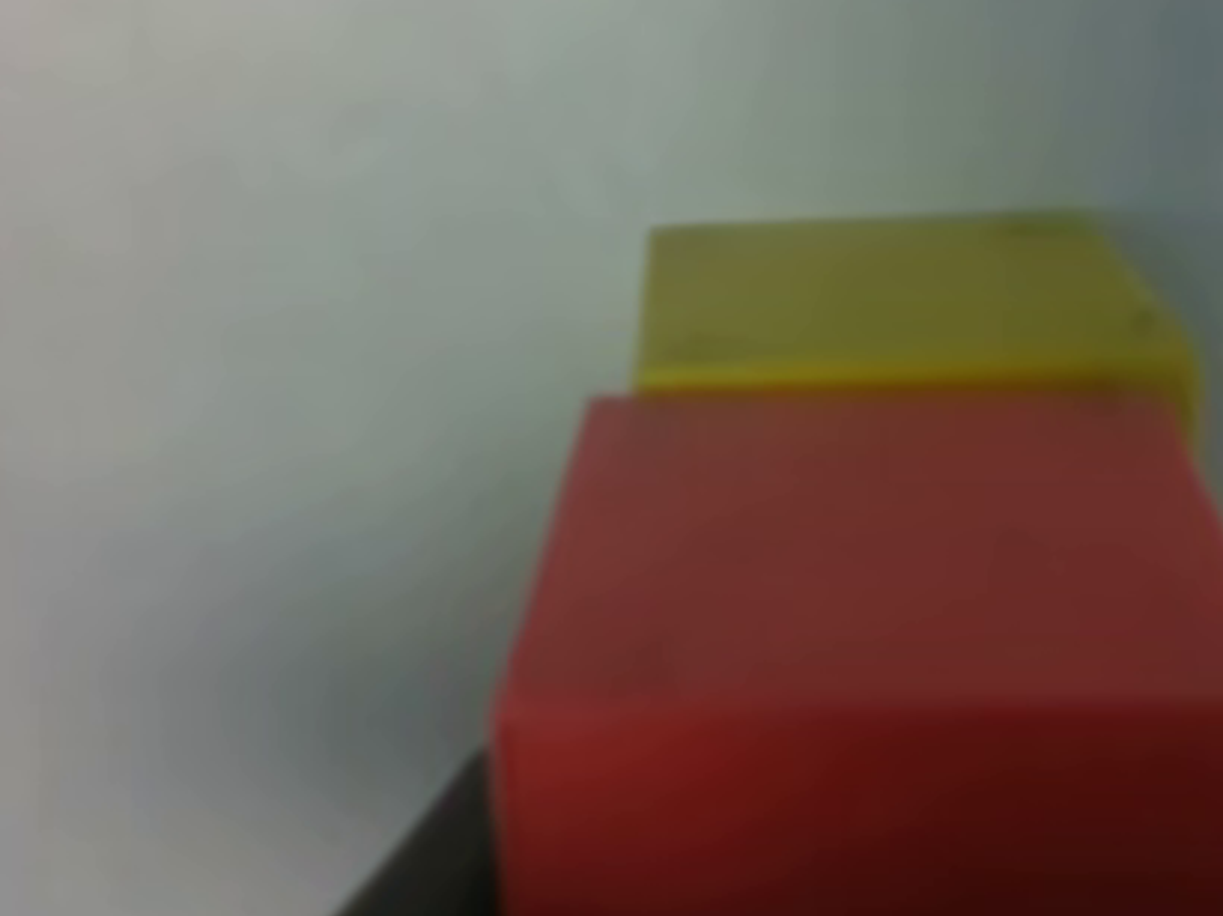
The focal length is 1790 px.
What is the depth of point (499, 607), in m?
0.172
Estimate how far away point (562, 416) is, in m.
0.167
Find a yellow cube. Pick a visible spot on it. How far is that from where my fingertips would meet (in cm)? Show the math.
Where the fingertips would meet: pixel (857, 851), depth ~ 12.0 cm
Yellow cube: pixel (884, 302), depth ~ 14.4 cm
Forward = object depth - fingertip depth = 14.4 - 12.0 = 2.4 cm
Right of the fingertips ~ 0.3 cm
Down from the fingertips ~ -3.8 cm
Straight-line distance = sqrt(forward**2 + right**2 + down**2) = sqrt(2.4**2 + 0.3**2 + (-3.8)**2) = 4.5 cm
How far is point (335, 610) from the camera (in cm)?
17.1
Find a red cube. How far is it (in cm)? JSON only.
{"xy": [896, 708], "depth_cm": 9.7}
